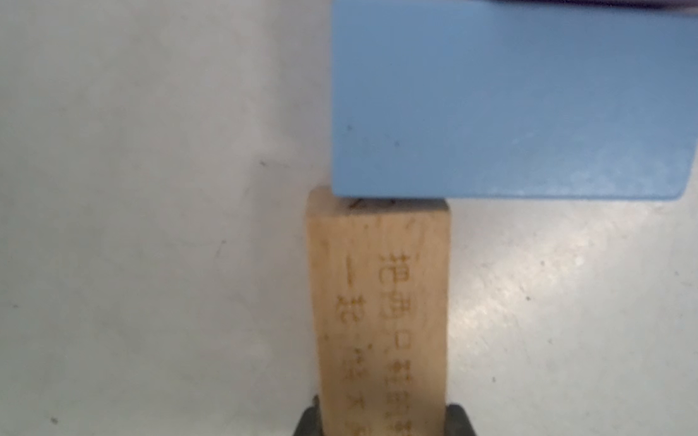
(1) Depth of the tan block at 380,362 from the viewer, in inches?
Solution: 2.9
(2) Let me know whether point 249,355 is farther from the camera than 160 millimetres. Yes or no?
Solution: No
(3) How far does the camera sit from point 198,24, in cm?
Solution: 6.9
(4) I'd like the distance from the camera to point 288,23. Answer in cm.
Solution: 6.9
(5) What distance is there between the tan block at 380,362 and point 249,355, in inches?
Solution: 1.3
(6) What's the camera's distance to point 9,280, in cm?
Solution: 8.7
